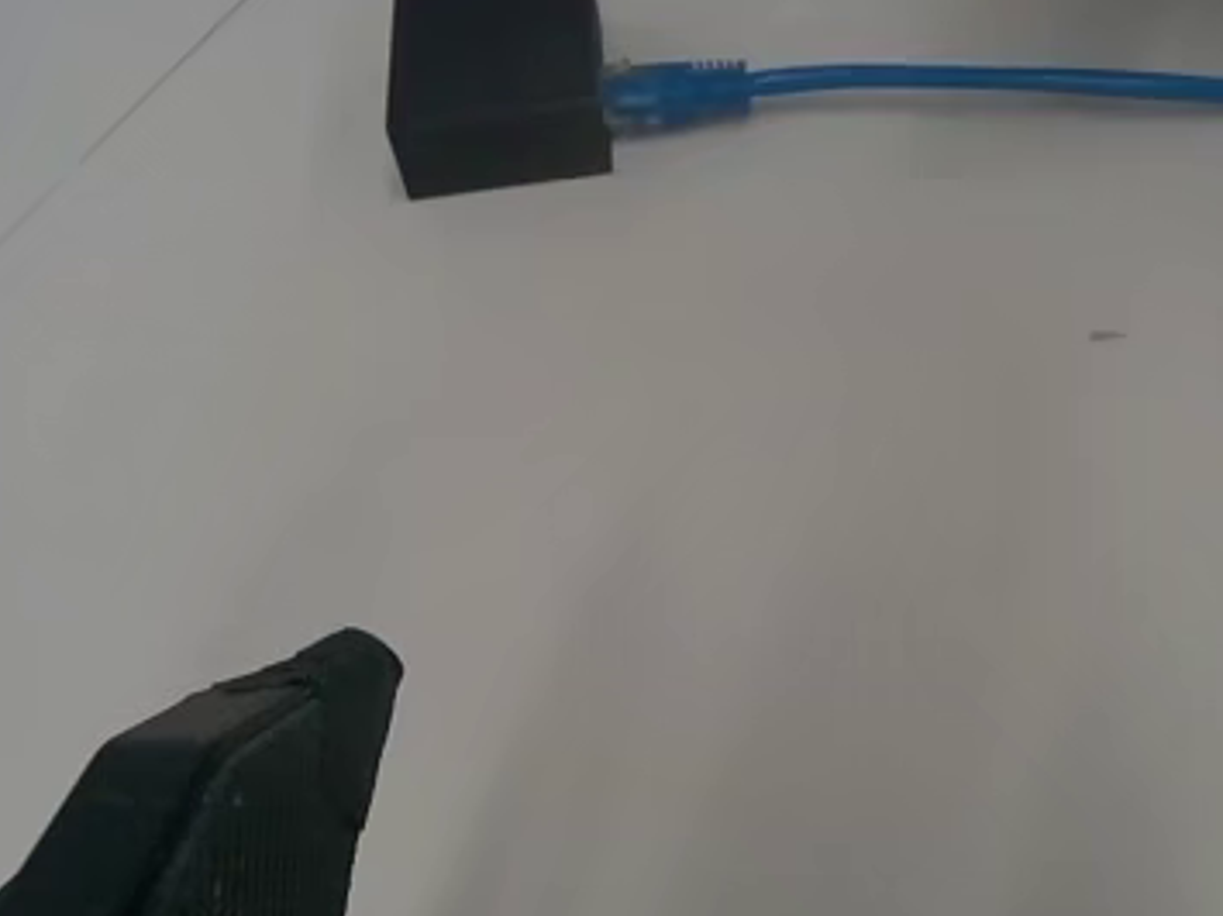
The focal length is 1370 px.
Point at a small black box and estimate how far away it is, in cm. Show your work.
Location: (501, 39)
Edge pixels: (389, 90), (601, 61)
Span in the image = √((601 - 389)² + (90 - 61)²) = 214 px
Actual span ≈ 4.2 cm
Depth = focal length × actual span / span in the image = 1370 × 4.2 / 214 = 26.9 cm
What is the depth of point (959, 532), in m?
0.216
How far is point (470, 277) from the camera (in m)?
0.257
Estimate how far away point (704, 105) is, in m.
0.269
